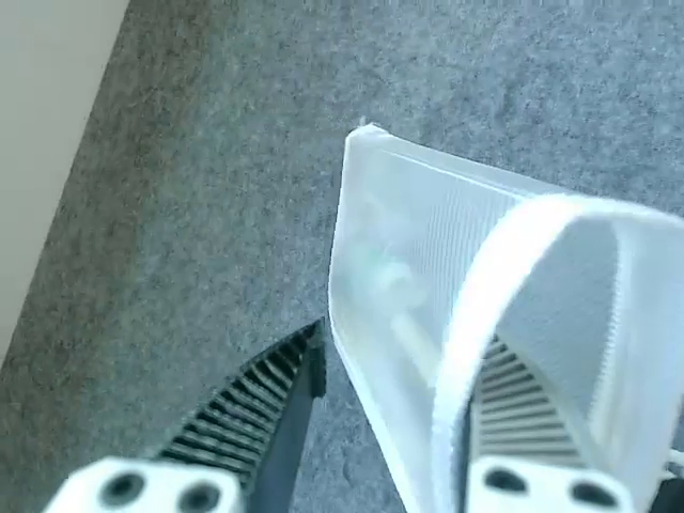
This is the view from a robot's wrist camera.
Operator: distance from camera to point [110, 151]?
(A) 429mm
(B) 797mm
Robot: A
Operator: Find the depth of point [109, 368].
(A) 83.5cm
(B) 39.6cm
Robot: B
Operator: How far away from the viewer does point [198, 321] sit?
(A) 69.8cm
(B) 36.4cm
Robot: B
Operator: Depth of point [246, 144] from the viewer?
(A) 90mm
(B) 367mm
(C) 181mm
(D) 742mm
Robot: B
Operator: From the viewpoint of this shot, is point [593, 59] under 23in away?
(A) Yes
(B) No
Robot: A
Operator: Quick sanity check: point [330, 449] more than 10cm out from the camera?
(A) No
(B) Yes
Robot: B
